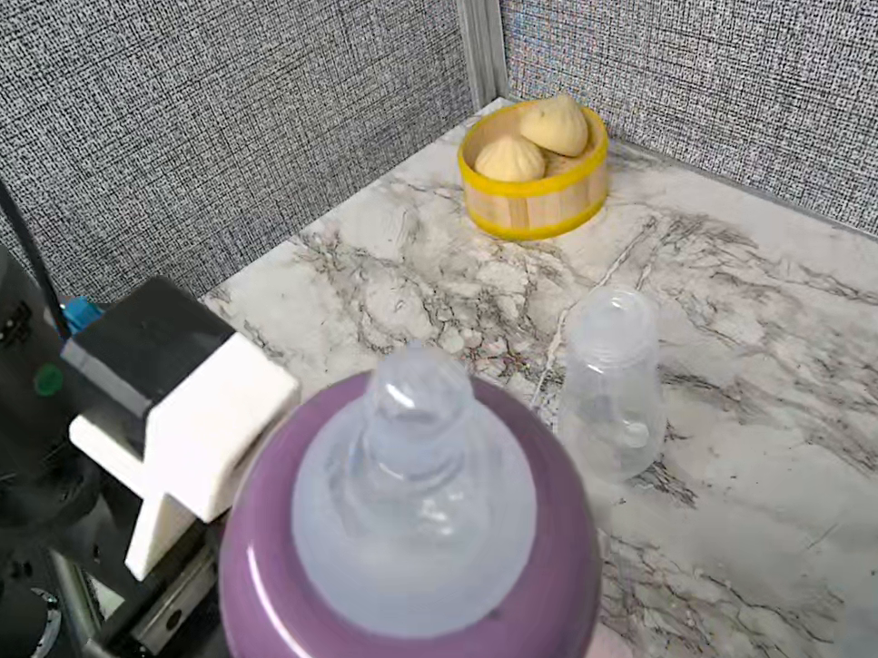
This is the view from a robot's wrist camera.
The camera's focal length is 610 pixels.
At what distance from the camera does the bottle at (x=613, y=403) appear? [cm] Answer in a sentence. The bottle at (x=613, y=403) sits about 39.9 cm away.
Measure the width of the bottle at (x=613, y=403) from the image. [cm] Tell me briefly. Around 6.1 cm, I'd say.
Along whichever side is longest, how long is the bottle at (x=613, y=403)? [cm] Answer in a sentence. I make the bottle at (x=613, y=403) about 14.1 cm.
